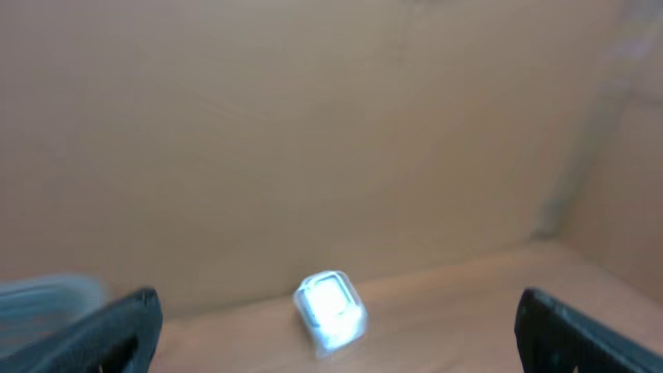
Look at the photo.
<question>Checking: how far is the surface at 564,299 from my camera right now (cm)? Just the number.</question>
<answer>84.9</answer>
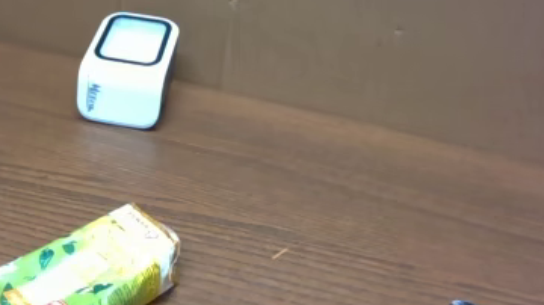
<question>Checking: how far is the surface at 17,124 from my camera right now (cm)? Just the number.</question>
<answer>46.8</answer>
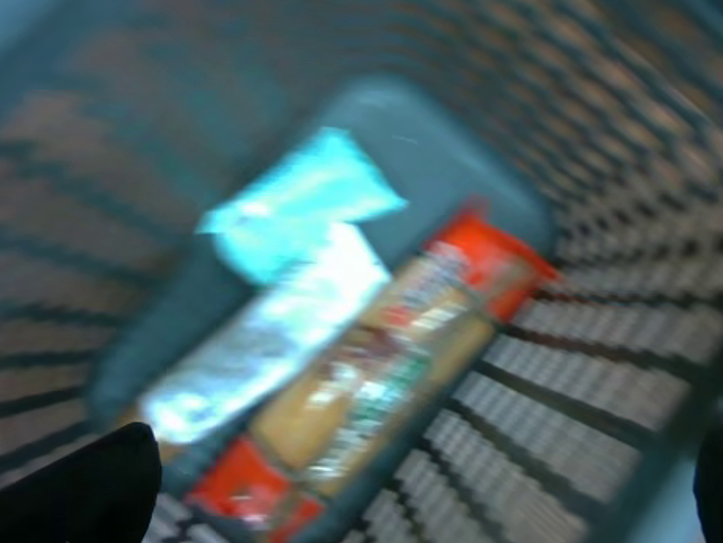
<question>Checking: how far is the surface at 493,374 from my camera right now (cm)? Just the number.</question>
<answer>35.0</answer>
